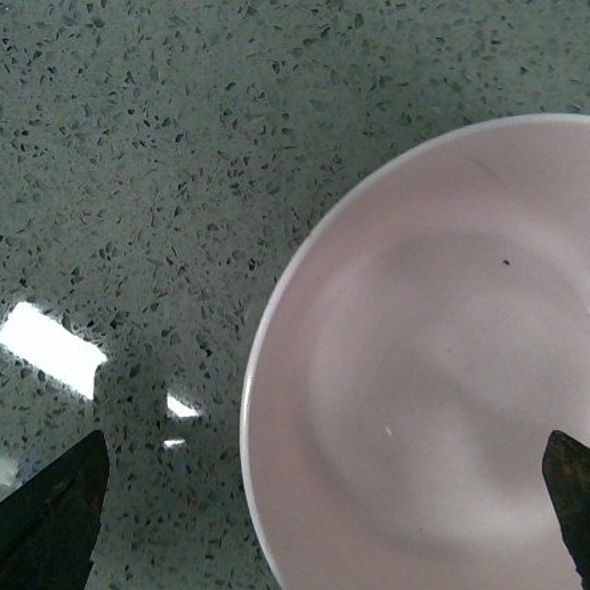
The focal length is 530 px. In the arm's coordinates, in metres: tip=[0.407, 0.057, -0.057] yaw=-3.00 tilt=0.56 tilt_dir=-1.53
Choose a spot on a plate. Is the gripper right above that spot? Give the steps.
Plate: at (493, 296)
Where the gripper would land: (293, 421)
Gap right in the image ≈ 0.051 m
Gap up in the image ≈ 0.033 m
Image right, in the arm's axes = (cos(yaw), sin(yaw)) = (cos(-3.00), sin(-3.00)) = (-0.990, -0.141)
Image up, in the arm's axes = (-sin(yaw), cos(yaw)) = (0.141, -0.990)
Move = gap right × image right + gap up × image up = 0.051 × (-0.990, -0.141) + 0.033 × (0.141, -0.990) = (-0.046, -0.040) m
Goal = tip + move = (0.407, 0.057) + (-0.046, -0.040) = (0.361, 0.017) m
Length of the move = √((-0.046)² + (-0.040)²) = 0.061 m
Lined up (within 0.02 m)? 0.061 ≥ 0.02, so no
